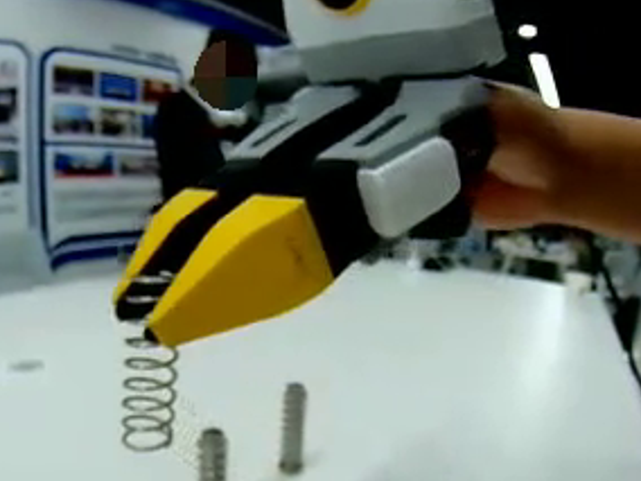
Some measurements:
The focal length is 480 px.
1. Which has more distance from the camera: the spot at pixel column 163, row 41 or the spot at pixel column 398, row 278?
[a] the spot at pixel column 398, row 278 [b] the spot at pixel column 163, row 41
b
2. Compare the depth of the spot at pixel column 341, row 290 and the spot at pixel column 102, row 215. Which is farther?
[a] the spot at pixel column 102, row 215 [b] the spot at pixel column 341, row 290
a
3. If I'm looking through this camera, how far away is the spot at pixel column 508, row 360?
[a] 0.34 meters [b] 0.58 meters
b
4. What depth does the camera see the spot at pixel column 82, row 86 at?
[a] 2.19 meters [b] 1.05 meters [c] 4.57 meters
a
5. Please determine how far apart the spot at pixel column 163, row 41 and the spot at pixel column 82, row 86 are.
[a] 0.66 meters [b] 0.34 meters
a
6. What's the z-distance of the spot at pixel column 558, row 423 from the camera?
[a] 0.20 meters [b] 0.10 meters [c] 0.05 meters [d] 0.38 meters
d
7. dist the spot at pixel column 558, row 423 to the spot at pixel column 508, row 360?
[a] 0.20 meters [b] 0.14 meters [c] 0.28 meters
a
8. Quick check: how far is the spot at pixel column 398, row 278 from the spot at pixel column 341, row 290?
[a] 0.31 meters [b] 0.17 meters
a
